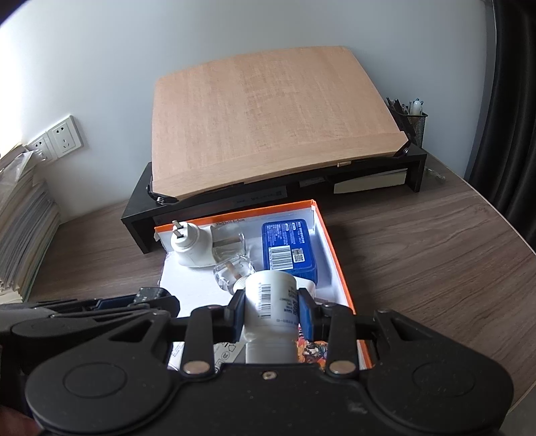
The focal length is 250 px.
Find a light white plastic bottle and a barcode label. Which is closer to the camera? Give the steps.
Light white plastic bottle: pixel (270, 323), depth ≈ 11.4 cm
Barcode label: pixel (280, 256), depth ≈ 27.7 cm
Comparison: 11.4 < 27.7
Closer to the camera: light white plastic bottle
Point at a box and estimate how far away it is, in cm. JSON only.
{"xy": [194, 286], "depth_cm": 30.3}
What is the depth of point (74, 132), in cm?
38.6
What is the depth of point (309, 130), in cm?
33.5
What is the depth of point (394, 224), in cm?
33.6
